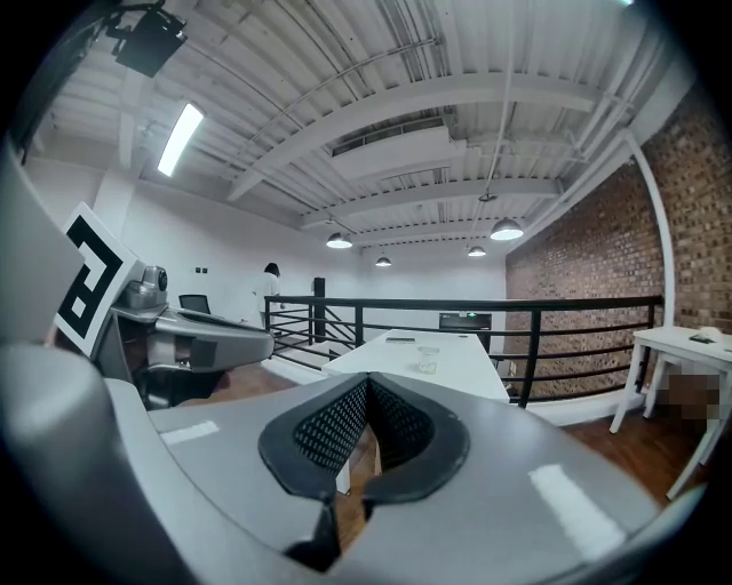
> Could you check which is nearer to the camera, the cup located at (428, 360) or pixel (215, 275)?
cup located at (428, 360)
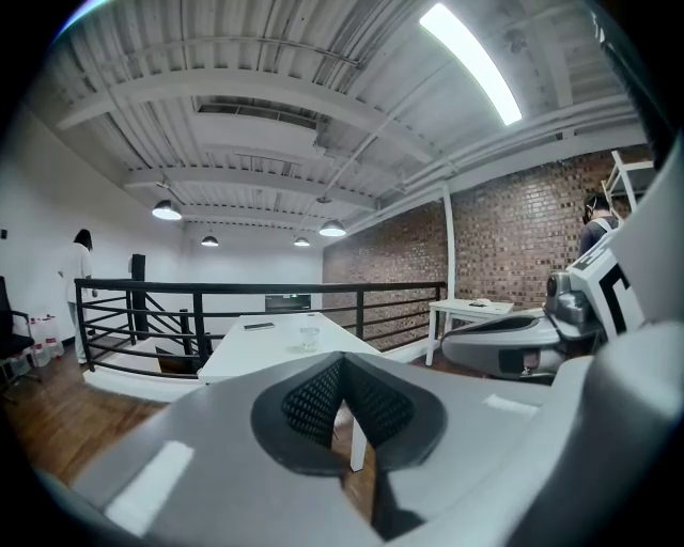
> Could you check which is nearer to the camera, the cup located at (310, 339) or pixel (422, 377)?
pixel (422, 377)
